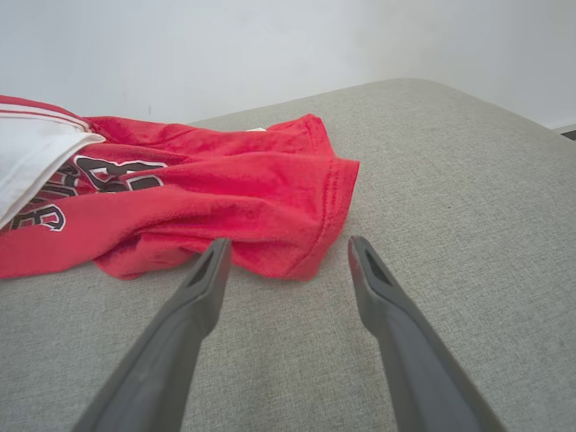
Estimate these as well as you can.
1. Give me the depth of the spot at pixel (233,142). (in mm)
303 mm
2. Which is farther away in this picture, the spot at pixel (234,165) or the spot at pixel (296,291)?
The spot at pixel (234,165)
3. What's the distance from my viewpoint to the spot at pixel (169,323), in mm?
73 mm
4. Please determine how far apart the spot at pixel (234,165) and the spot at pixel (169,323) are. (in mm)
158 mm
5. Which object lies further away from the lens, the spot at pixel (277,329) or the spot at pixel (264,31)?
The spot at pixel (264,31)
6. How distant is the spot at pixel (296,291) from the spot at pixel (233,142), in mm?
182 mm
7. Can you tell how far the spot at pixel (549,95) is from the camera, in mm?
720 mm
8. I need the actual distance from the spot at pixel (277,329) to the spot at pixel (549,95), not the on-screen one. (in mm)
951 mm
